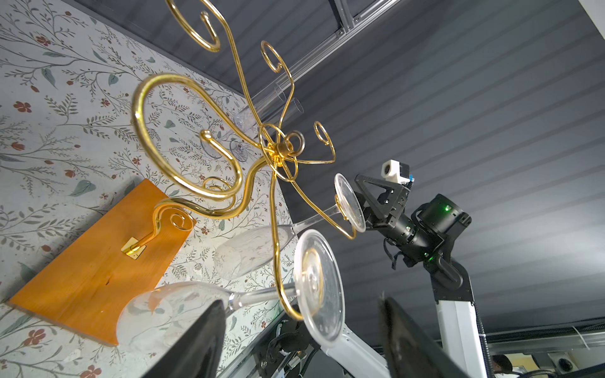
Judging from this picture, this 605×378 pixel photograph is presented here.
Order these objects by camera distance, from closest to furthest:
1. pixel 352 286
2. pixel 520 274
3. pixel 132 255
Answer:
pixel 132 255 → pixel 520 274 → pixel 352 286

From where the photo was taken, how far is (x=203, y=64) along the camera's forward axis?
68.6 centimetres

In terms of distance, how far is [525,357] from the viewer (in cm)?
56.5

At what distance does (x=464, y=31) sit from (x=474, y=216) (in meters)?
0.51

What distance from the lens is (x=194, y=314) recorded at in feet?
0.60

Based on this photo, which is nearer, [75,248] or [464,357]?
[75,248]

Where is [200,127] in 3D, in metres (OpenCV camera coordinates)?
(-0.278, -0.159, 0.579)

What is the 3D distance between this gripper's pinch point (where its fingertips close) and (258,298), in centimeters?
8.4

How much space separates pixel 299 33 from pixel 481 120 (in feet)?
2.02

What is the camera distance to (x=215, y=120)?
0.64 metres

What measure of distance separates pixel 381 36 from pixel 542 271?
796 mm

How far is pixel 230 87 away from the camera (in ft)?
2.67

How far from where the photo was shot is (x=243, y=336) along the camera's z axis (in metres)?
0.46

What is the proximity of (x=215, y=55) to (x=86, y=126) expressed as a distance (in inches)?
17.38

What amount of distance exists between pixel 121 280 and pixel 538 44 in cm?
102.9

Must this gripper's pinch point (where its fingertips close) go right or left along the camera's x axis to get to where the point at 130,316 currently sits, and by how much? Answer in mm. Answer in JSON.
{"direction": "left", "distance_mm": 160}

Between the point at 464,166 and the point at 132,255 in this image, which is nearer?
the point at 132,255

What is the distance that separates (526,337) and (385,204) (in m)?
0.60

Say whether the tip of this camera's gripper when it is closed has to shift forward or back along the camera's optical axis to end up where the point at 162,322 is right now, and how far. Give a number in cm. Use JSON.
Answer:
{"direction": "forward", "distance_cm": 9.3}

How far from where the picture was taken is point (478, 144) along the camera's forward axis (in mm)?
610

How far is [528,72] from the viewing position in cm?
56.1

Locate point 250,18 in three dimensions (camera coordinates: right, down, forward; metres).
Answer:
(-0.151, -0.455, 0.604)

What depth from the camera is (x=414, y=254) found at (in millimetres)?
406

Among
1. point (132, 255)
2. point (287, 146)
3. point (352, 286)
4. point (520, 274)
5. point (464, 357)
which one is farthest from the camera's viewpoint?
point (352, 286)

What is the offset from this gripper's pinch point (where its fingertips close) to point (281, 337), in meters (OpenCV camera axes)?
(-0.051, 0.281, 0.414)

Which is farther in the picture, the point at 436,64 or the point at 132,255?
the point at 436,64

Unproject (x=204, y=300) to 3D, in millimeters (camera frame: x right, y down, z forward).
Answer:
(-86, 91, 185)
